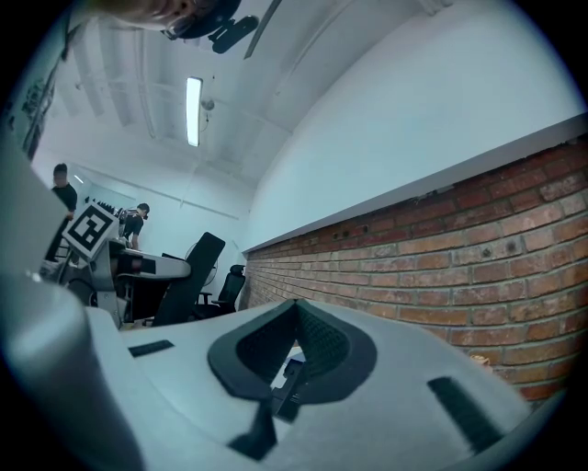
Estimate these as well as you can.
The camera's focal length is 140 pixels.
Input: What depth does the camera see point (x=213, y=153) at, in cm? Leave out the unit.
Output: 248.8
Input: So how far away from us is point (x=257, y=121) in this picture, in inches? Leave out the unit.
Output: 69.4
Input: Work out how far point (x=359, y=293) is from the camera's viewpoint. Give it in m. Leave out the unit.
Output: 0.545
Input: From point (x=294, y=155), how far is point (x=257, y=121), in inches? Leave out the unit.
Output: 41.0
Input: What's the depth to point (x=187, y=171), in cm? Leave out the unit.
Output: 255.3
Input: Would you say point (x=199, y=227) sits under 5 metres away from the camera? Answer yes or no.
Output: yes
